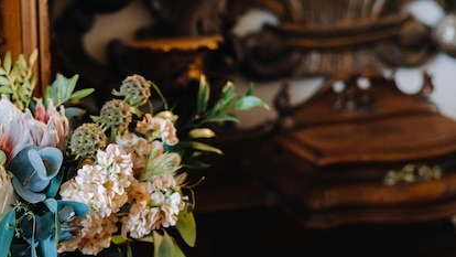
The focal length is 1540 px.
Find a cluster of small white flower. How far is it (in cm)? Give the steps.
Pixel: (128, 188)
Edges: (71, 250), (175, 130)
Apparent size = √((175 − 71)² + (250 − 130)²) = 159 px
True size ≈ 14.6 cm
Depth = focal length × true size ÷ apparent size = 1540 × 14.6 ÷ 159 = 141.4 cm
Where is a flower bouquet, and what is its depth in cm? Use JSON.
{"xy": [28, 238], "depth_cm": 138.3}
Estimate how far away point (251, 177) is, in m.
1.939
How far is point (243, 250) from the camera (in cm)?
192.7
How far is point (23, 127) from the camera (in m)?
1.376
